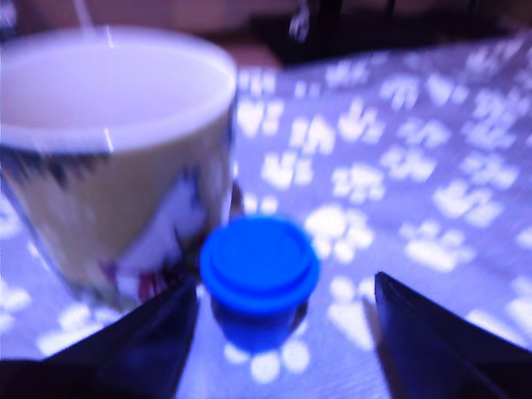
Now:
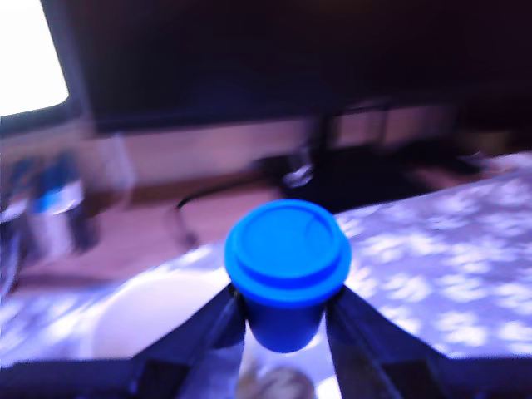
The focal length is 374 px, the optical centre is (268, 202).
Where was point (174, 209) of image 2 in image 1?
hidden
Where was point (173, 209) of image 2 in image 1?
hidden
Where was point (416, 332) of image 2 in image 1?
[431, 171]
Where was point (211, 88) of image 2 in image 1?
out of view
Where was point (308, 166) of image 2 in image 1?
[306, 16]
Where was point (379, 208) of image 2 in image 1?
[391, 58]
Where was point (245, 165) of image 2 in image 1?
[230, 25]
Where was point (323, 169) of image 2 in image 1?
[323, 28]
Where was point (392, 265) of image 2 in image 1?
[404, 111]
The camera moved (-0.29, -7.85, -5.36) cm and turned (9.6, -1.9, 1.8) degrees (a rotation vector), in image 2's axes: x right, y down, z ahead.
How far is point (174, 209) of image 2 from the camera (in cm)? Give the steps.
Match in image 1: hidden, so can't triangulate
Depth by eye ≈ 43.1 cm
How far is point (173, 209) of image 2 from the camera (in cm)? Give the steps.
Match in image 1: hidden, so can't triangulate
Depth by eye ≈ 43.1 cm
